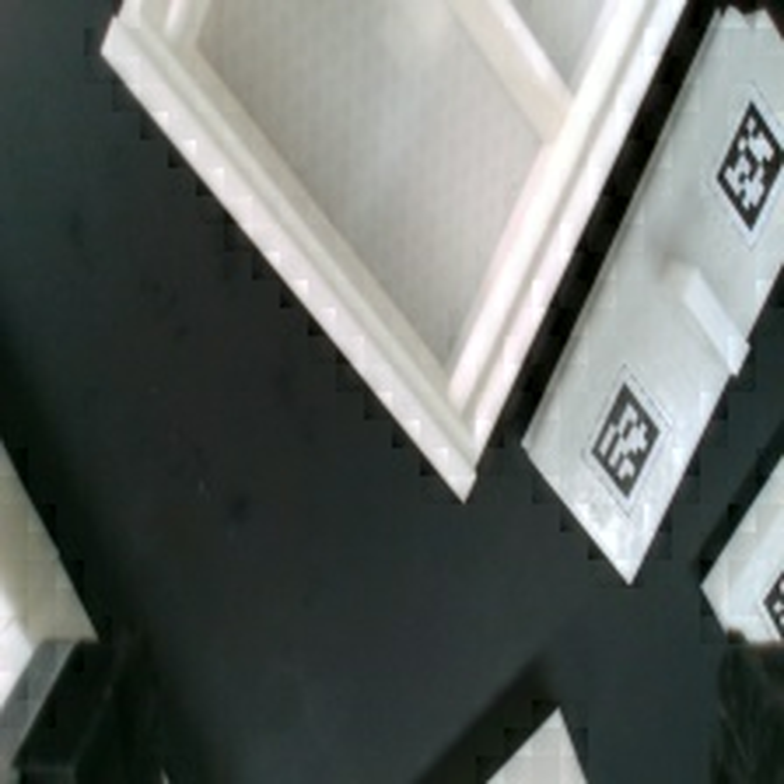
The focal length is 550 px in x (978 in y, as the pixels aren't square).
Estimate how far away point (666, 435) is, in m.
0.221
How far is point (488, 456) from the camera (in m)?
0.230
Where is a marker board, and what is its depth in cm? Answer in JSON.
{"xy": [649, 386], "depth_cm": 21.8}
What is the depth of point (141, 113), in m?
0.200
